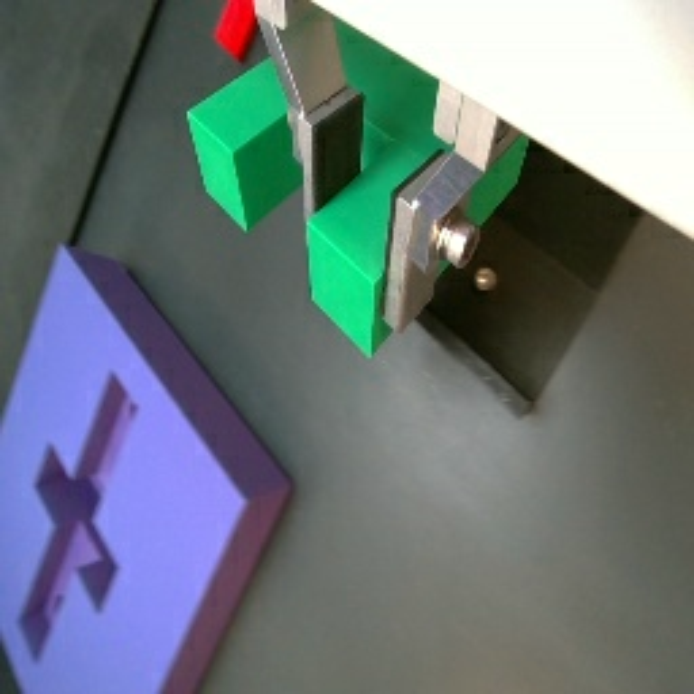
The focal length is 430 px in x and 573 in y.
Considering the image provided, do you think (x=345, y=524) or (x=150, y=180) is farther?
(x=150, y=180)

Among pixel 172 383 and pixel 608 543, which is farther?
pixel 172 383

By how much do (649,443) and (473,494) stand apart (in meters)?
0.087

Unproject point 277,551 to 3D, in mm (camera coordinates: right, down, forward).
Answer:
(-42, 105, 293)

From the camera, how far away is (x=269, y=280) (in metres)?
0.308

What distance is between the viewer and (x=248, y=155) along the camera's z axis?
0.171 meters

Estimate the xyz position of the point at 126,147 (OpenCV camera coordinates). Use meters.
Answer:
(-0.197, -0.140, 0.389)

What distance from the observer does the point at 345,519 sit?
0.272 metres

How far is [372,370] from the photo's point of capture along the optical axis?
26.9 cm

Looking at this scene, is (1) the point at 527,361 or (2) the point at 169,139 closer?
(1) the point at 527,361

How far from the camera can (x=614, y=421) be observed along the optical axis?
0.210 metres

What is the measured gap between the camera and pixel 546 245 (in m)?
0.219

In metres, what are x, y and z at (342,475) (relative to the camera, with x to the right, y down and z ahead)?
(0.003, 0.061, 0.274)

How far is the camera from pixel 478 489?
0.237 m

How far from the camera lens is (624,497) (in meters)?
0.206

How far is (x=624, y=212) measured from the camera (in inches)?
7.18

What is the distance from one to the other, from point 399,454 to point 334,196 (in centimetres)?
14.3

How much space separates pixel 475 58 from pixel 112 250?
39.5cm

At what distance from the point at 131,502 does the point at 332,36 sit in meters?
0.255

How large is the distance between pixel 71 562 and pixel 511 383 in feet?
1.148

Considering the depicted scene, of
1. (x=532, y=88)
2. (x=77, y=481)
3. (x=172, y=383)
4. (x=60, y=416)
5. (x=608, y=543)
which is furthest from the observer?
(x=77, y=481)

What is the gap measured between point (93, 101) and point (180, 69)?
8.9 centimetres

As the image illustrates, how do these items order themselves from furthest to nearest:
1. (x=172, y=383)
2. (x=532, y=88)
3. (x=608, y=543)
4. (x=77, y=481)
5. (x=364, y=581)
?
(x=77, y=481) → (x=172, y=383) → (x=364, y=581) → (x=608, y=543) → (x=532, y=88)
